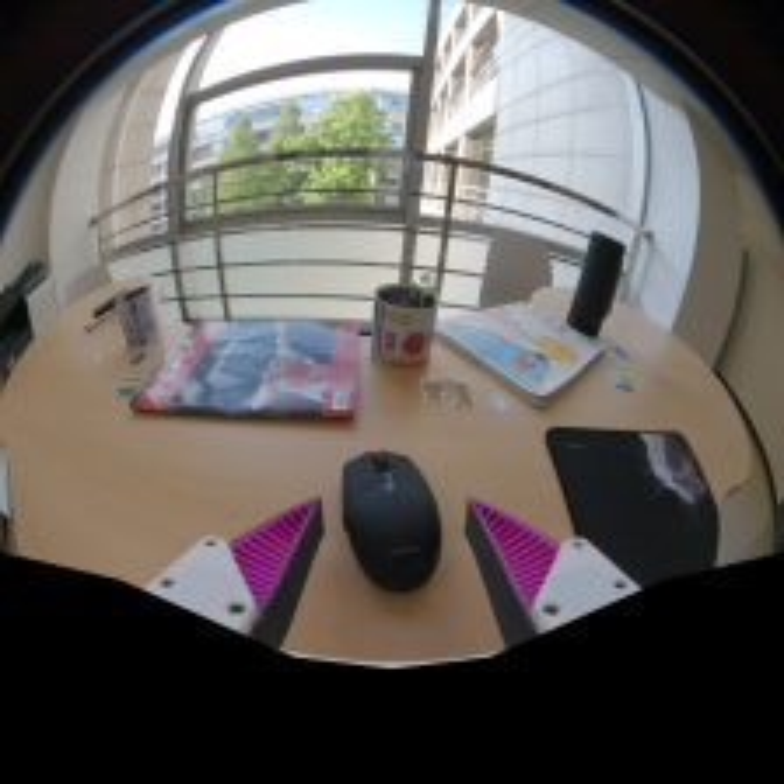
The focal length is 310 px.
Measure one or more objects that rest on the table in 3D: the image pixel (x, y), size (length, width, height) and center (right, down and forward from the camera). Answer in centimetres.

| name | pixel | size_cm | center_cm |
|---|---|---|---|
| black computer mouse | [390, 516] | [10.2, 5.8, 3.6] | [-0.3, 8.6, 19.6] |

